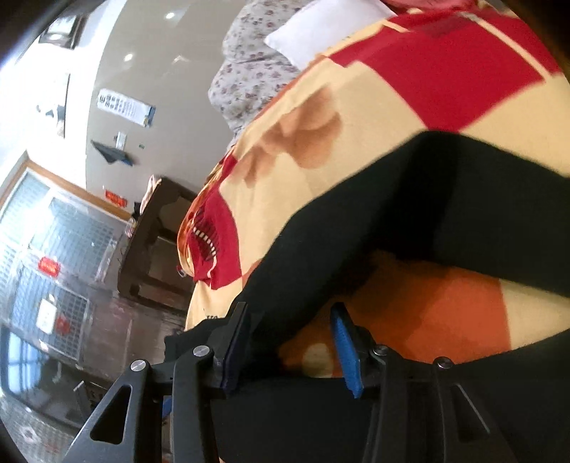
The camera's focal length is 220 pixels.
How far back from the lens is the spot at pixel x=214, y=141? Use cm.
125.3 cm.
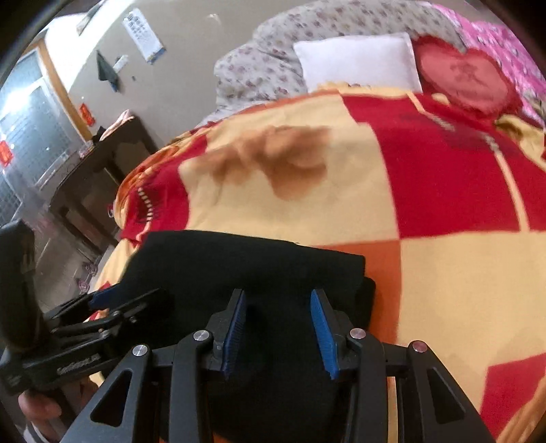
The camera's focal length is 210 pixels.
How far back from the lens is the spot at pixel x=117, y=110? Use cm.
114.1 cm.
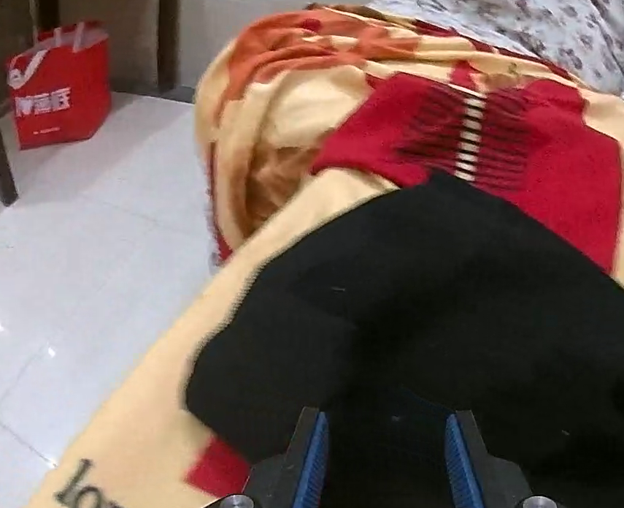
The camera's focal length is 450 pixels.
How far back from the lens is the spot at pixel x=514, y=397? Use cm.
17.1 cm.
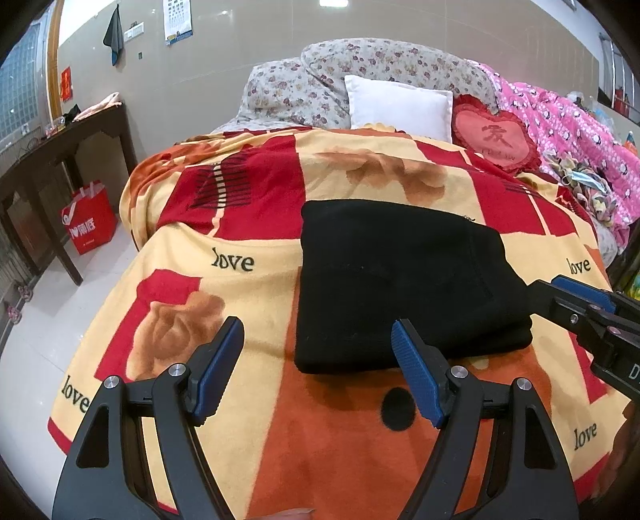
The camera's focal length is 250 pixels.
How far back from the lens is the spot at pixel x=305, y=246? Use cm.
19.9 cm.
